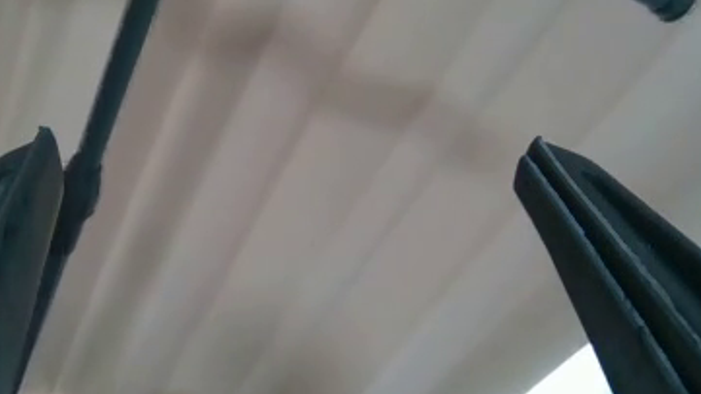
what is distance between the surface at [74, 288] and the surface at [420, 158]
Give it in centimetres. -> That's roughly 57.6 centimeters.
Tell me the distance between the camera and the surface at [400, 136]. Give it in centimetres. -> It's roughly 79.1 centimeters from the lens.
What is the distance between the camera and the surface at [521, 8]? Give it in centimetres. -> Maybe 71.0 centimeters.
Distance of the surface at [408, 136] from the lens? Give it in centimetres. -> 78.9 centimeters or so.
